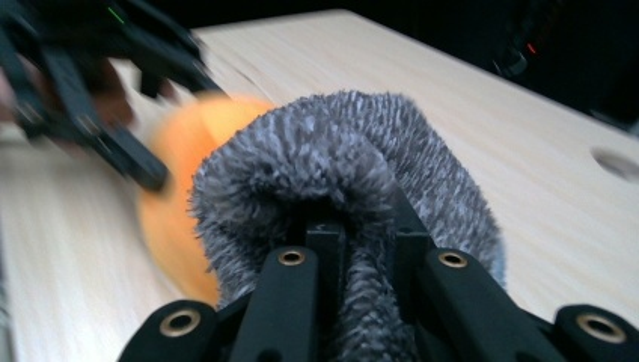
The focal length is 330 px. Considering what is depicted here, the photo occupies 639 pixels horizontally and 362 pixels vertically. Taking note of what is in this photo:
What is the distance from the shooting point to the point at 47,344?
177 millimetres

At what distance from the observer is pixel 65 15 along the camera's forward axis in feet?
0.62

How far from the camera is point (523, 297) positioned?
8.79 inches

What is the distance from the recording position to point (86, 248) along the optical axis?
222 millimetres

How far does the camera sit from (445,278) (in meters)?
0.06

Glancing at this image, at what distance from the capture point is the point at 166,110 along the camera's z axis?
35.6cm

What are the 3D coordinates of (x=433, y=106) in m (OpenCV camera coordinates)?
(0.145, -0.095, 0.416)

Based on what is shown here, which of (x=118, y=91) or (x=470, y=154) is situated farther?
(x=470, y=154)

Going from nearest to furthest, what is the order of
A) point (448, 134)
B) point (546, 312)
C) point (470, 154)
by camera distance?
point (546, 312), point (470, 154), point (448, 134)

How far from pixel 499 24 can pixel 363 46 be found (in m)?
1.20

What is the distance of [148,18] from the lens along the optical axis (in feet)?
0.69

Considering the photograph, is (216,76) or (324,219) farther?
(216,76)

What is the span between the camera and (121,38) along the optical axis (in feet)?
0.66

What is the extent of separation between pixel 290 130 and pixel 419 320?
5.3 centimetres

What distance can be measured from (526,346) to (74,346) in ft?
0.72

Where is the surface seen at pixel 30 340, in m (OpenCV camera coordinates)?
(-0.157, 0.087, 0.178)

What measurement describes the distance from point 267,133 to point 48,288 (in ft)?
0.68

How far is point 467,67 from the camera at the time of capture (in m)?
0.52

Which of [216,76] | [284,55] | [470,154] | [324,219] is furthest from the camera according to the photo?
[284,55]

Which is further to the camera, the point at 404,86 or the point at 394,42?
the point at 394,42

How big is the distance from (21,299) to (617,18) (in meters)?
1.92

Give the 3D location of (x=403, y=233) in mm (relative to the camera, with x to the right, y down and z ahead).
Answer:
(19, 12, 73)

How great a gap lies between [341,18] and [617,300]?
608mm
